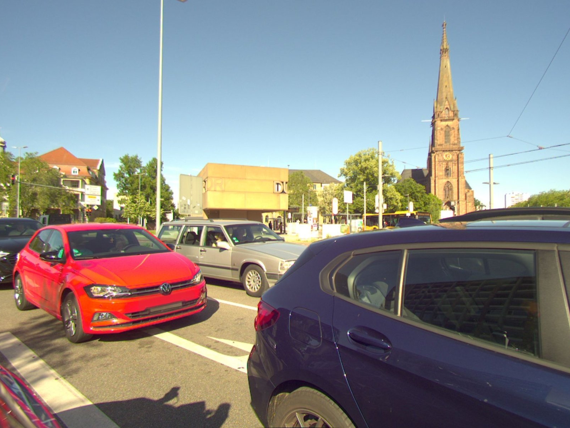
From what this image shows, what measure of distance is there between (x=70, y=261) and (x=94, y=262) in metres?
0.34

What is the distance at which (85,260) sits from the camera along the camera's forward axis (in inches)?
187

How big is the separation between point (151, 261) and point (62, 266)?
107 centimetres

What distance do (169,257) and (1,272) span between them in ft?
17.1

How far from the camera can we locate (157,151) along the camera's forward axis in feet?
54.0

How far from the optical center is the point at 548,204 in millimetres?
3897

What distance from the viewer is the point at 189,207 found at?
15059 mm

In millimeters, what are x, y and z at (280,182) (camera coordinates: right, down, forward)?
(-521, -3541, 40656)

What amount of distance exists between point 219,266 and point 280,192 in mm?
33441

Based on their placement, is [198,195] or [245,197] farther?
[245,197]

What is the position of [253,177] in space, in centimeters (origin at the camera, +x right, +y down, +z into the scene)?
(-343, -394, 3959)

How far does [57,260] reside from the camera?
4.87m

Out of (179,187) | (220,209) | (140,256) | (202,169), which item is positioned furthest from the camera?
(202,169)

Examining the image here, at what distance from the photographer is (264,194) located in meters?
40.0

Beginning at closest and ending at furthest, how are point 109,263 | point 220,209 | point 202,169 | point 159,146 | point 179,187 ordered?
point 109,263, point 179,187, point 159,146, point 220,209, point 202,169

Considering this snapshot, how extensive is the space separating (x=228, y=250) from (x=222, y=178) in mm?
31948

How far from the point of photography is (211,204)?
37.9 metres

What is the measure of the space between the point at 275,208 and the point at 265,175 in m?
3.83

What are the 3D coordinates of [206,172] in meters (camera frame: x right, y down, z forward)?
(-8.36, -4.36, 38.49)

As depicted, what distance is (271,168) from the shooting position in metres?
40.3

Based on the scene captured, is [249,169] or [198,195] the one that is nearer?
[198,195]

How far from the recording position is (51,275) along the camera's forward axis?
15.9 feet

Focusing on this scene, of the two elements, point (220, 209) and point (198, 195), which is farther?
point (220, 209)
